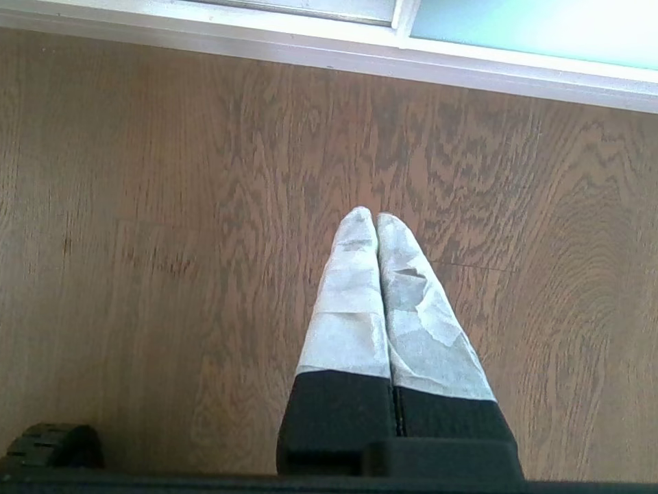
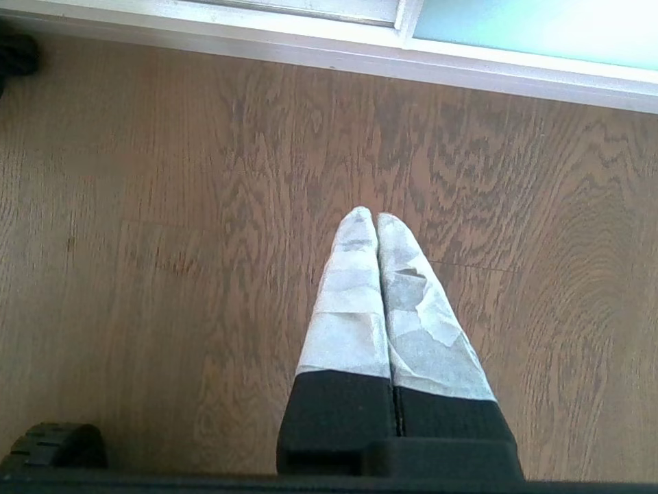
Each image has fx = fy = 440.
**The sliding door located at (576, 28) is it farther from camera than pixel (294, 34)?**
No

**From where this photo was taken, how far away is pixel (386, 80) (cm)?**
54 centimetres

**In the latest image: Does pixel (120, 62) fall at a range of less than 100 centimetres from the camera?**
Yes

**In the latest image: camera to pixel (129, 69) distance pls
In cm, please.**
55 centimetres

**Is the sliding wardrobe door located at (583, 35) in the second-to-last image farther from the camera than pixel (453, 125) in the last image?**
No

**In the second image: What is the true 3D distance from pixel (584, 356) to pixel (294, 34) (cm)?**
53 centimetres

